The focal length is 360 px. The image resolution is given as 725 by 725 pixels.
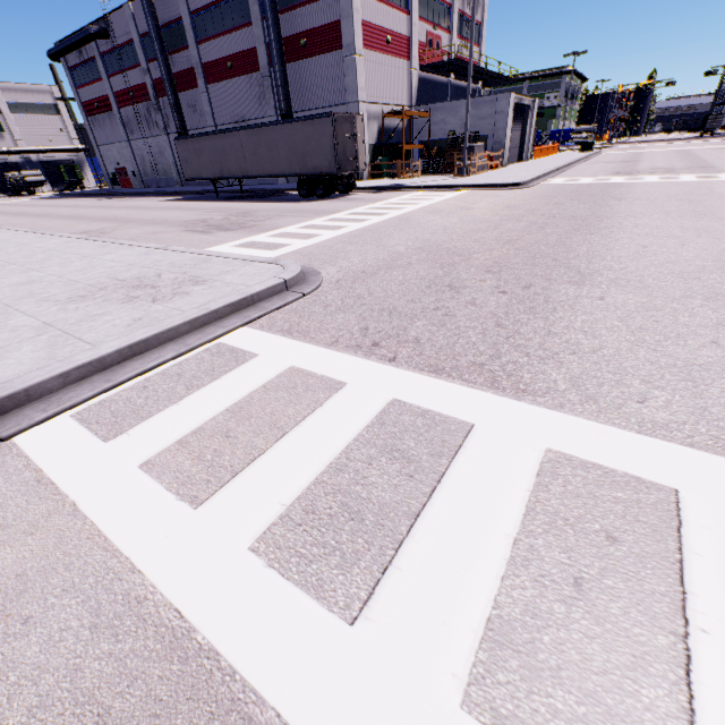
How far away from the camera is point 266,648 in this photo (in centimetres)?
185

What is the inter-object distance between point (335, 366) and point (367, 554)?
92.1 inches

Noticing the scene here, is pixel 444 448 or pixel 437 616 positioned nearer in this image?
pixel 437 616

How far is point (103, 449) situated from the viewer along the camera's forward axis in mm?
3275

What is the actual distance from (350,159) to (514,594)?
70.2ft

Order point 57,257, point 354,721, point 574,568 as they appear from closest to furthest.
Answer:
1. point 354,721
2. point 574,568
3. point 57,257

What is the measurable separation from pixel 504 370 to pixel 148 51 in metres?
47.2

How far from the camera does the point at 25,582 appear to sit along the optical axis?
2.24m

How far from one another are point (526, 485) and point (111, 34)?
5338 cm

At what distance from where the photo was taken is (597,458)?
2777mm

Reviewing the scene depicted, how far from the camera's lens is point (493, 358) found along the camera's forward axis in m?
4.16

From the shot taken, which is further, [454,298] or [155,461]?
[454,298]

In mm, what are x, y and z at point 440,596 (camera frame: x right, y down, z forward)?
(429, 1294, 2006)

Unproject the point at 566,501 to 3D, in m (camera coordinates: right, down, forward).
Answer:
(1.39, 0.95, 2.47)

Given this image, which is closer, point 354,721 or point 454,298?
point 354,721

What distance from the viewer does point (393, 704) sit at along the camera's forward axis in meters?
1.63

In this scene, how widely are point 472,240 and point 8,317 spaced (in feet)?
31.0

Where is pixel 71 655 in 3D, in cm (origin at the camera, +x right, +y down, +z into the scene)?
(-151, 152, 189)

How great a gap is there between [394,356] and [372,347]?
382 mm

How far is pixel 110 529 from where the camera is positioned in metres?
2.53

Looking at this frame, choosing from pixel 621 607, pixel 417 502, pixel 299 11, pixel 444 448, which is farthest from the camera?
pixel 299 11

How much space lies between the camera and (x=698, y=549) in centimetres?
212

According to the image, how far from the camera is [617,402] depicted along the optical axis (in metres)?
3.33
